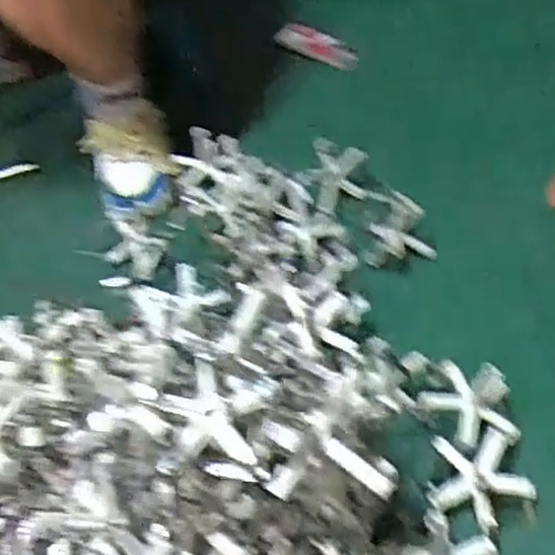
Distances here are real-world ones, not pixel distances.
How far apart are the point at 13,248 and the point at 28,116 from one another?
0.794 ft

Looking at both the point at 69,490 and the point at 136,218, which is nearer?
the point at 69,490

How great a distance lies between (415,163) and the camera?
5.238 ft

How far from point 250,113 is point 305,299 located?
592mm

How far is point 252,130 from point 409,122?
332 mm

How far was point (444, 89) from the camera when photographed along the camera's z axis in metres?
1.581

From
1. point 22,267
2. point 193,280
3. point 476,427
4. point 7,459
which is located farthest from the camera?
point 22,267

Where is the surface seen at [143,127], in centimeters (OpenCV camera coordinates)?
(-20.7, -23.3, 122.4)

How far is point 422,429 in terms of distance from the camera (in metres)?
0.945

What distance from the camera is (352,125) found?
61.67 inches

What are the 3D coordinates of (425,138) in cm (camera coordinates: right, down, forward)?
(30.5, -28.5, 159.7)

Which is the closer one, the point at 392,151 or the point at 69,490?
the point at 69,490

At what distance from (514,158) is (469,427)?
87.3 cm

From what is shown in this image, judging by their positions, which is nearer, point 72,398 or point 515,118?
point 72,398

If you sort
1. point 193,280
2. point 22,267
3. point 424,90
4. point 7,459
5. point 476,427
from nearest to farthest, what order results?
point 7,459 → point 476,427 → point 193,280 → point 22,267 → point 424,90

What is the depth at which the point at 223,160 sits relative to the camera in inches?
47.13

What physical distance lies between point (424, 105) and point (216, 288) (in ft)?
2.491

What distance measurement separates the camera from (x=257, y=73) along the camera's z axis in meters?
1.476

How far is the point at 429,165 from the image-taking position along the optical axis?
1604mm

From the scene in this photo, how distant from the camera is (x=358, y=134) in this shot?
5.163 ft

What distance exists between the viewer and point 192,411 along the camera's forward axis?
61.6cm

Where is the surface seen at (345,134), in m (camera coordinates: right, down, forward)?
(0.137, -0.287, 1.568)

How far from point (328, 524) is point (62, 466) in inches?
9.36
